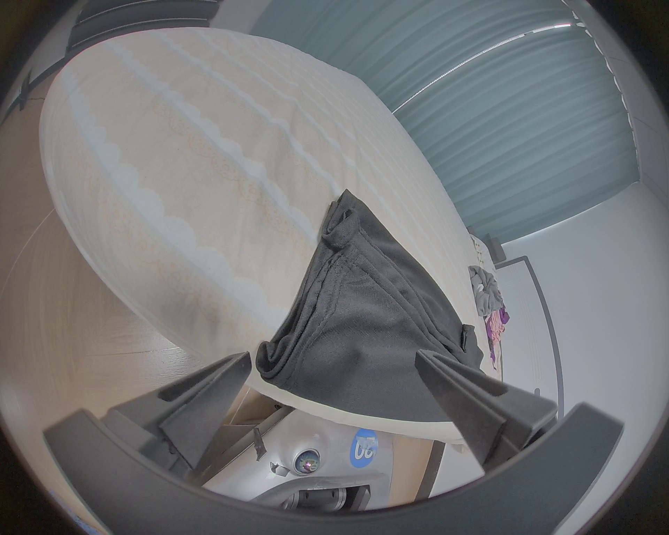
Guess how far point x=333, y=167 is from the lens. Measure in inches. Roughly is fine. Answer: About 8 inches
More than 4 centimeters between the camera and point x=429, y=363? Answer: Yep
